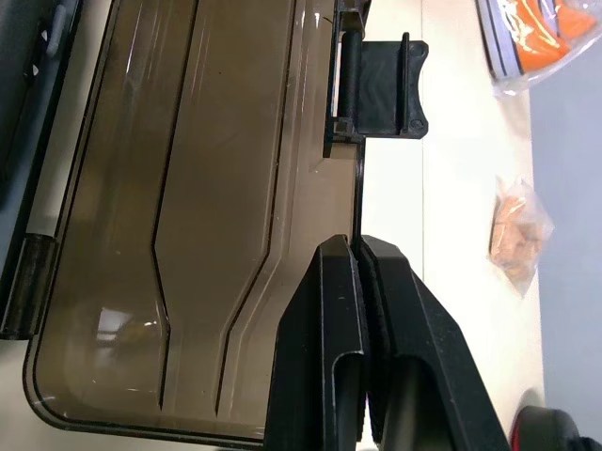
Please compute the straight-line distance between the spot at pixel (259,209) and the spot at pixel (32,142). Give it in inches.
3.1 inches
Find the distance between the clasp at (381,86) and the camera. Give it in inches.
4.3 inches
Not the pixel distance, the real one: how far is the spot at pixel (225,77) from the clasp at (381,86)? Give it in inches.
2.3 inches
